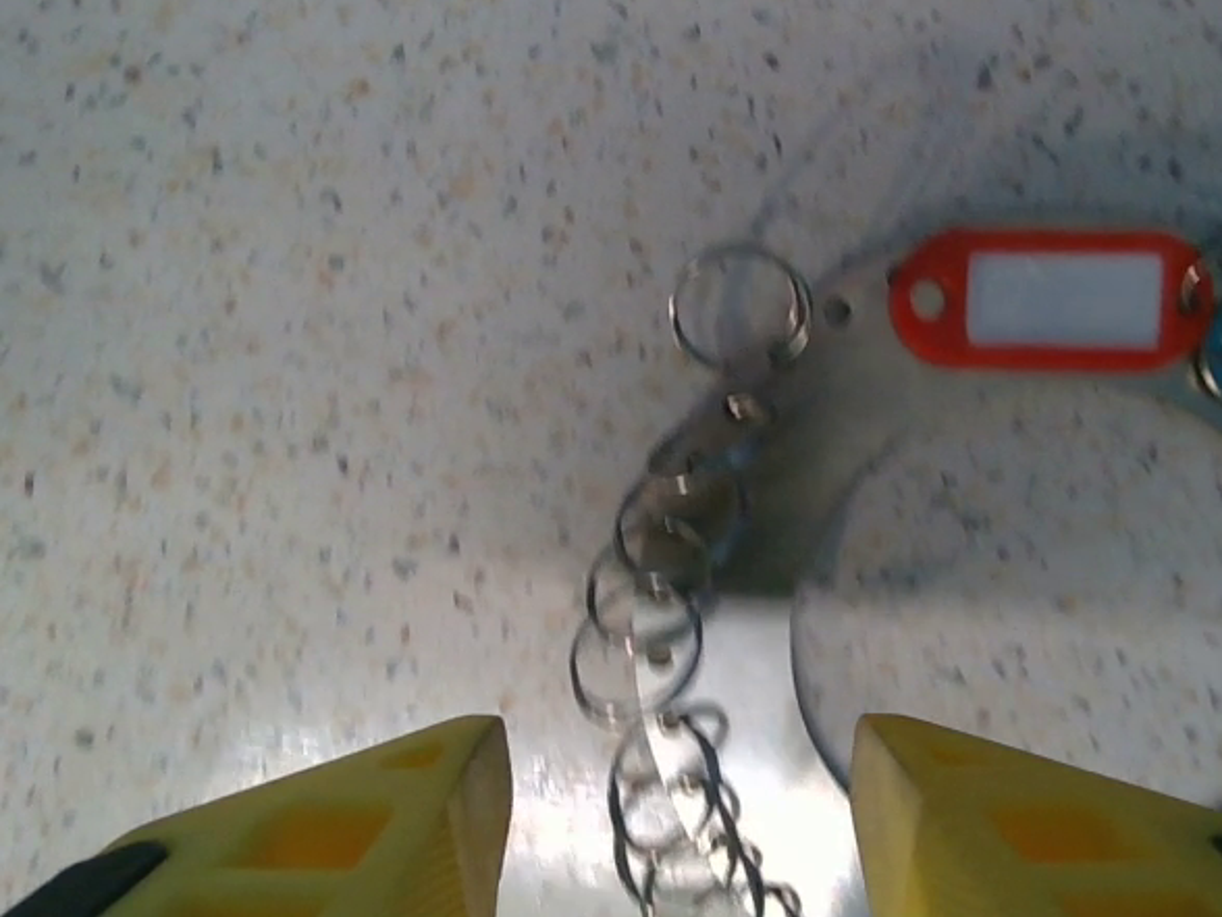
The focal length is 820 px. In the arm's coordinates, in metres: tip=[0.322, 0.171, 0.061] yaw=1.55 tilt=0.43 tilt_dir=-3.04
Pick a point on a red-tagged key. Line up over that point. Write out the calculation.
Red-tagged key: pixel (1050, 298)
Spot straight below the gripper: (694, 644)
Error right in the picture ≈ 0.058 m
Error up in the picture ≈ 0.058 m
Picture right, in the arm's axes = (cos(yaw), sin(yaw)) = (cos(1.55), sin(1.55)) = (0.021, 1.000)
Picture up, in the arm's axes = (-sin(yaw), cos(yaw)) = (-1.000, 0.021)
Move = error right · picture right + error up · picture up = 0.058 · (0.021, 1.000) + 0.058 · (-1.000, 0.021) = (-0.057, 0.059) m
Target = tip + move = (0.322, 0.171) + (-0.057, 0.059) = (0.265, 0.230) m
Length of the move = √((-0.057)² + 0.059²) = 0.082 m
Lined up before the move (within 0.02 m)? 0.082 ≥ 0.02, so no
